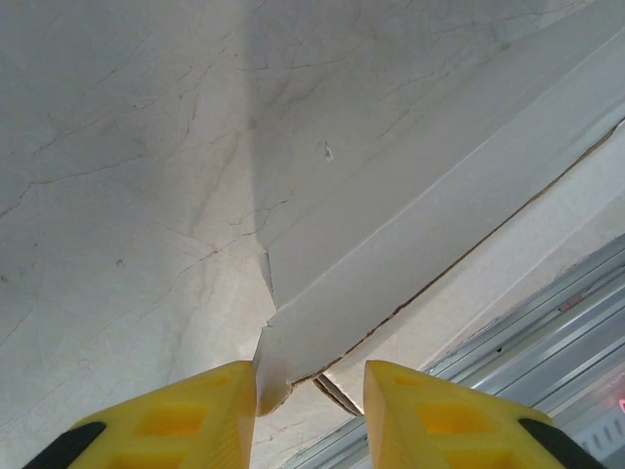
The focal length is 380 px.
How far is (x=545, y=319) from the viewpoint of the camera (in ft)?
0.923

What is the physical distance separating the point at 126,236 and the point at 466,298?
0.184 metres

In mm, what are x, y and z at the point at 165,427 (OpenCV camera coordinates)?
(-27, 36, 72)

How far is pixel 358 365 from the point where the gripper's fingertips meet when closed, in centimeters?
1.6

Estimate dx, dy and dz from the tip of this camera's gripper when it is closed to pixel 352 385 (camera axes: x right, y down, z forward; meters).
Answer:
(0.011, 0.005, 0.010)

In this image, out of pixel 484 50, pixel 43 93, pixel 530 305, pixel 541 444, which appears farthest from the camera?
pixel 530 305

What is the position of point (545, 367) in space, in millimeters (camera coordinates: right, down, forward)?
(181, 100, 288)

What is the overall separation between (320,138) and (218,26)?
8.2cm

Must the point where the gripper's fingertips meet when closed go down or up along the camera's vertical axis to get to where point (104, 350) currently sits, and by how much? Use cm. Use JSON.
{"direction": "down", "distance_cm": 3.3}

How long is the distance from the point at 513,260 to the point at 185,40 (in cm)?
19.3

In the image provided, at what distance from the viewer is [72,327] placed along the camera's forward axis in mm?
221

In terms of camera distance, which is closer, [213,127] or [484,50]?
[213,127]

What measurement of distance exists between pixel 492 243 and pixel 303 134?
146 millimetres

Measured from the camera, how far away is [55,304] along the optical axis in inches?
8.53

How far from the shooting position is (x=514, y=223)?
103 mm

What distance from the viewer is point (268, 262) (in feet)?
0.771

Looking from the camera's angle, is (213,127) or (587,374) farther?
(587,374)

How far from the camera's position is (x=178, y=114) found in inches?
8.29

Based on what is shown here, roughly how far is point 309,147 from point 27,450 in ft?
0.815

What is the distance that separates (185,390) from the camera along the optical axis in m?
0.074

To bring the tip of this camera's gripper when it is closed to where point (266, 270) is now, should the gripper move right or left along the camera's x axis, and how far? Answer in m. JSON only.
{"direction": "left", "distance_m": 0.026}

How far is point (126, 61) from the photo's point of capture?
7.92 inches

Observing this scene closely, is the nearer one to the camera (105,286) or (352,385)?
(352,385)

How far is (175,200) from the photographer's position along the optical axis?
0.218m

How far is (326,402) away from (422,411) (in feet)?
0.679

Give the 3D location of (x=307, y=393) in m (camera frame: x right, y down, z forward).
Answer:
(0.000, 0.105, 0.256)

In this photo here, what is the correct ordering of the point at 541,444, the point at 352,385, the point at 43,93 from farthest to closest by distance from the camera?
the point at 43,93, the point at 352,385, the point at 541,444
